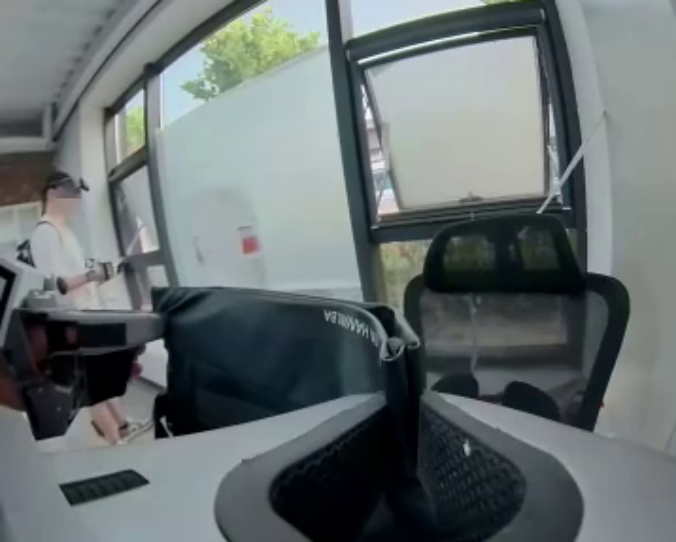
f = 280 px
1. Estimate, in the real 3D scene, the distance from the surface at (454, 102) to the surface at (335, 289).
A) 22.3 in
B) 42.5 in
B
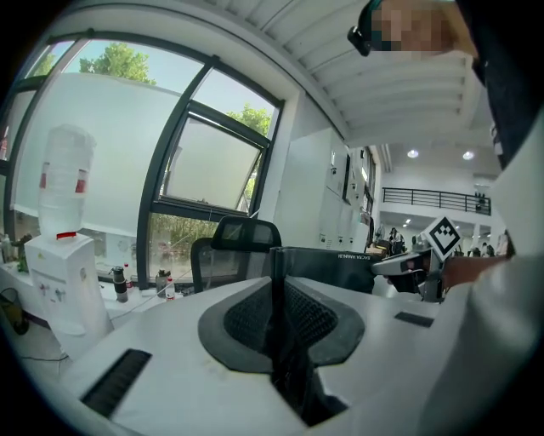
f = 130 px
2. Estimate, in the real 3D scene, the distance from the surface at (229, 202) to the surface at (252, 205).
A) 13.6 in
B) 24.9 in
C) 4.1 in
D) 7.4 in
A
